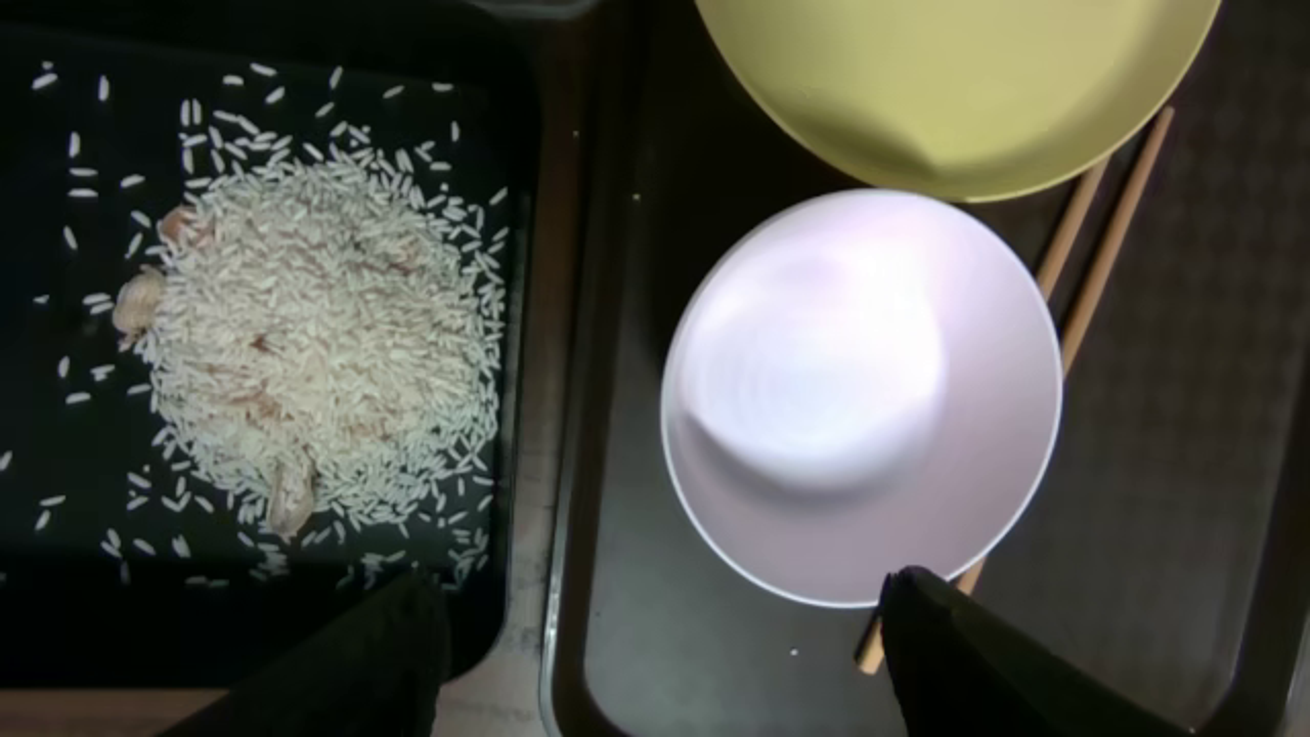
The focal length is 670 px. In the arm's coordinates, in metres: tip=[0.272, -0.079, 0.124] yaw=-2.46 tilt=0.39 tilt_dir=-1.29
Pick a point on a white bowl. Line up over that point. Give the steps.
White bowl: at (862, 398)
Where the gripper would land: (595, 430)
Gap right in the image ≈ 0.094 m
Gap up in the image ≈ 0.010 m
Image right, in the arm's axes = (cos(yaw), sin(yaw)) = (cos(-2.46), sin(-2.46)) = (-0.777, -0.630)
Image up, in the arm's axes = (-sin(yaw), cos(yaw)) = (0.630, -0.777)
Move = gap right · image right + gap up · image up = 0.094 · (-0.777, -0.630) + 0.010 · (0.630, -0.777) = (-0.067, -0.067) m
Goal = tip + move = (0.272, -0.079) + (-0.067, -0.067) = (0.205, -0.146) m
Length of the move = √((-0.067)² + (-0.067)²) = 0.095 m
Lined up before moving (within 0.02 m)? 0.095 ≥ 0.02, so no
